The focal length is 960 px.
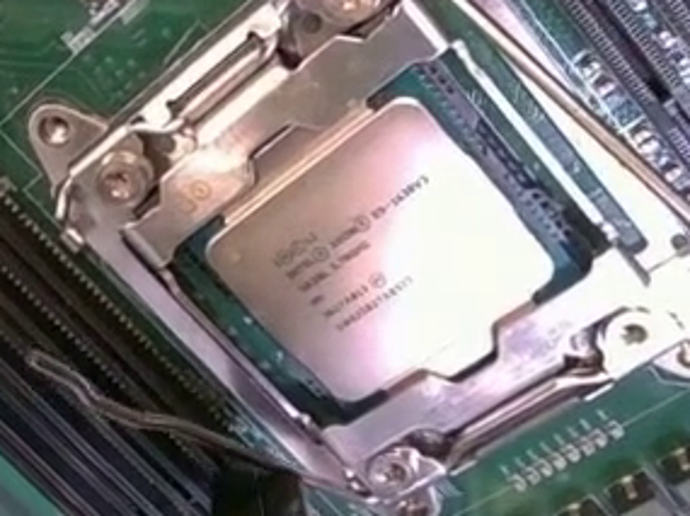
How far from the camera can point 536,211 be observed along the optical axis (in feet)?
0.495

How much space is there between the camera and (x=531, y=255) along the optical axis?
15.2 centimetres

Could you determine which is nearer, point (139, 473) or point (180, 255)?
point (180, 255)

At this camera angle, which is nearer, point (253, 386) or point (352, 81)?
point (352, 81)

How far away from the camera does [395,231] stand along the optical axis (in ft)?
0.491

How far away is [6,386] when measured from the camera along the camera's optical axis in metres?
0.169

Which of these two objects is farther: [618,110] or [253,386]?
[253,386]

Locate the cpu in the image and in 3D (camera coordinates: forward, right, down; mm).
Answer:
(407, 250), at (151, 9, -1)

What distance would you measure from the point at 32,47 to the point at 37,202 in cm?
2.7

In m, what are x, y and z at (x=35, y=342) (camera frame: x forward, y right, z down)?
(0.165, -0.055, 0.015)

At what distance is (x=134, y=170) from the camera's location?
0.147 metres

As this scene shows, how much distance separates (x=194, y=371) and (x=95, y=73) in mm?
57

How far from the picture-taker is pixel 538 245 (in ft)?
0.496

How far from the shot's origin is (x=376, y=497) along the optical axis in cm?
17.7

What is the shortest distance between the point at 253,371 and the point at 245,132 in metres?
0.044

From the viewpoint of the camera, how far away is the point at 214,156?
0.145 m

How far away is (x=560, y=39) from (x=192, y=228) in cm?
6.2

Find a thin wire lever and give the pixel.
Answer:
(146, 417)

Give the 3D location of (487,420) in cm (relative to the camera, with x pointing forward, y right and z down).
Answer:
(16.8, 2.3, 2.7)
